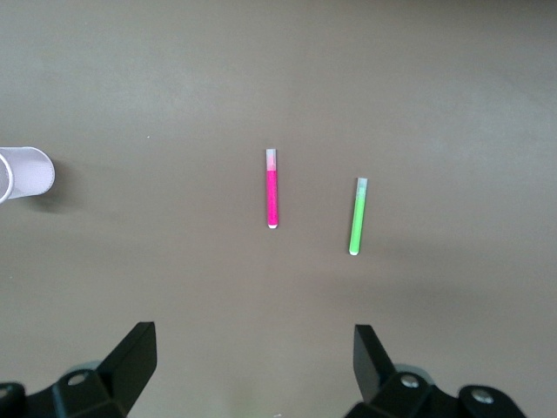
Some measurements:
- From where this photo was taken, how far away is the magenta pen near (271, 198)?
- 56.1 centimeters
- Relative to the camera, is the surface at (294, 50) farther off than the surface at (221, 316)? Return a boolean.
- false
- Does the gap between the lens and the surface at (486, 299) exceed 100 centimeters? Return a boolean.
- false
- Distance of the surface at (34, 272) from the lens?
- 59.9 centimeters
- Report the depth value at the surface at (117, 187).
- 57.0 centimeters
- The surface at (164, 224) — depth?
- 58.0 centimeters
